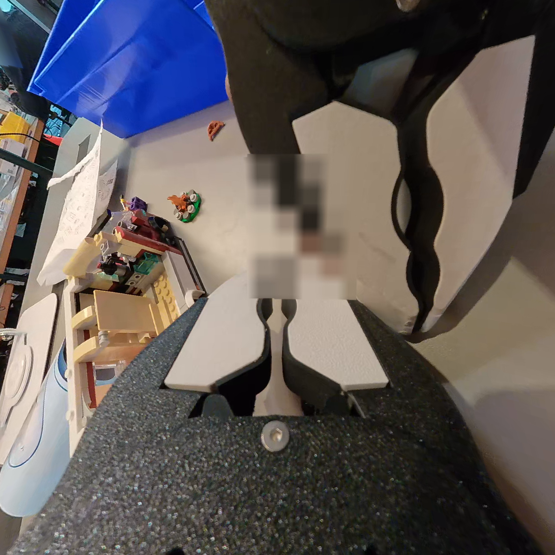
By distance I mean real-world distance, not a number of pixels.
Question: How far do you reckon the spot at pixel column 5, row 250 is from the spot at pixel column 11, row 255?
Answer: 52 mm

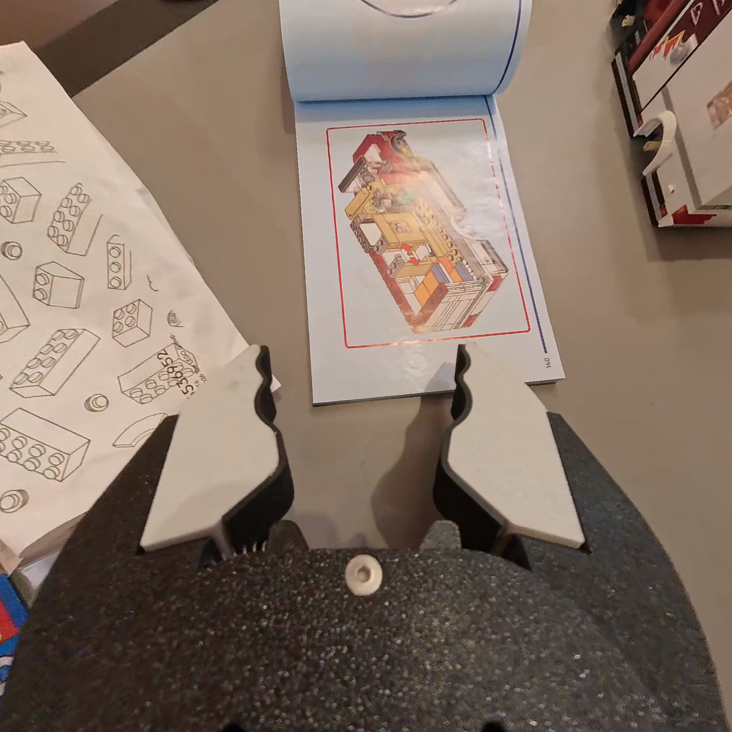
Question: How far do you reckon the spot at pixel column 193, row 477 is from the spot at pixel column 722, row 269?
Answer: 281 mm

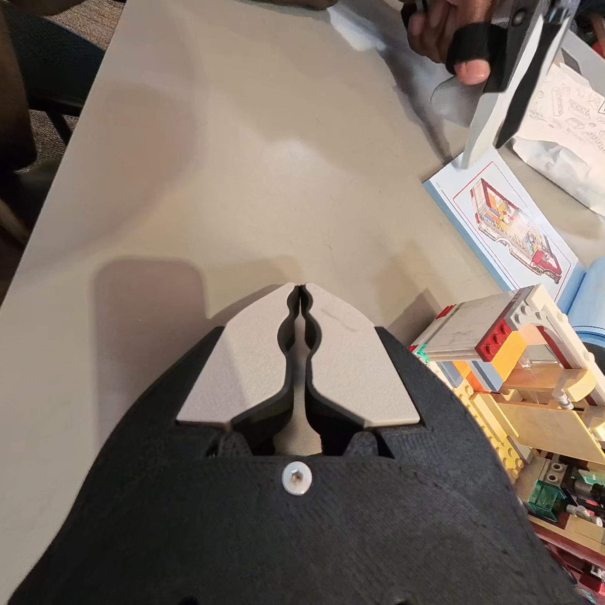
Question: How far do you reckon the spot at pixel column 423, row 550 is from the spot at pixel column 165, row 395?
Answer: 66 mm

